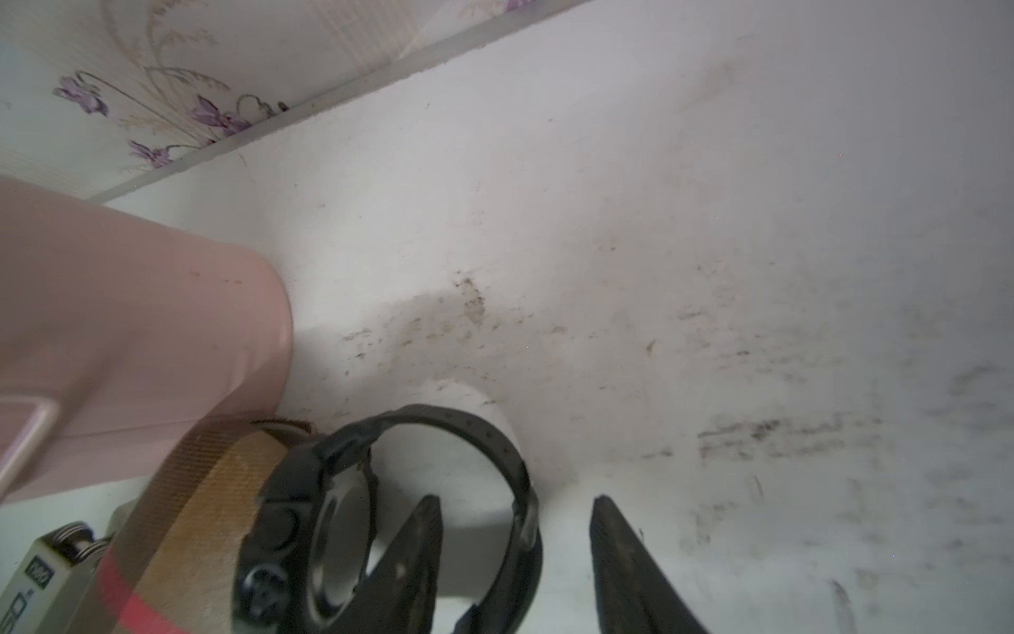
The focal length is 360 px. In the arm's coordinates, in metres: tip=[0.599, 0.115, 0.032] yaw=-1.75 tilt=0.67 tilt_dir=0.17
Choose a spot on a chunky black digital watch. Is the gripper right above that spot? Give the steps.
Chunky black digital watch: at (308, 521)
Spot straight below the gripper: (514, 514)
Offset right in the image ≈ -0.047 m
Offset up in the image ≈ 0.001 m
Image right, in the arm's axes = (cos(yaw), sin(yaw)) = (cos(-1.75), sin(-1.75)) = (-0.178, -0.984)
Image up, in the arm's axes = (-sin(yaw), cos(yaw)) = (0.984, -0.178)
Move = offset right × image right + offset up × image up = -0.047 × (-0.178, -0.984) + 0.001 × (0.984, -0.178) = (0.009, 0.046) m
Goal = tip + move = (0.599, 0.115) + (0.009, 0.046) = (0.608, 0.161) m
Length of the move = √(0.009² + 0.046²) = 0.047 m
Lined up (within 0.02 m)? 0.047 ≥ 0.02, so no
